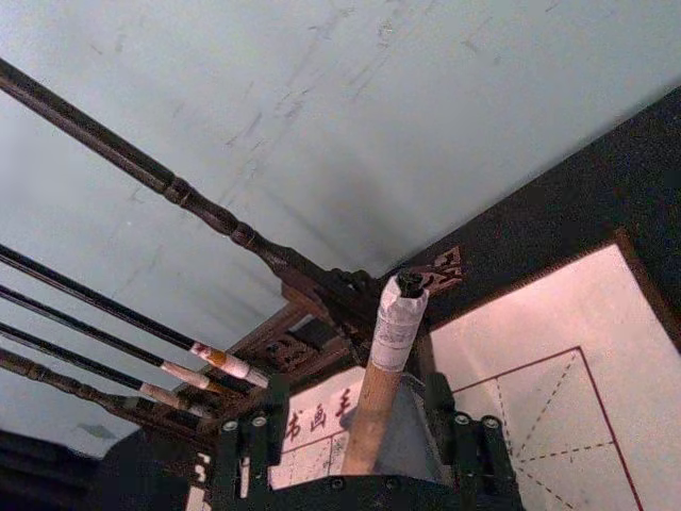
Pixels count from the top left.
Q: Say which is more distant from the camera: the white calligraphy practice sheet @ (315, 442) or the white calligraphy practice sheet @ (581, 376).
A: The white calligraphy practice sheet @ (315, 442)
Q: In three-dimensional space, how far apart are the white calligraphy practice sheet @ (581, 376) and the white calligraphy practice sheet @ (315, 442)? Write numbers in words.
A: Twenty-two centimetres
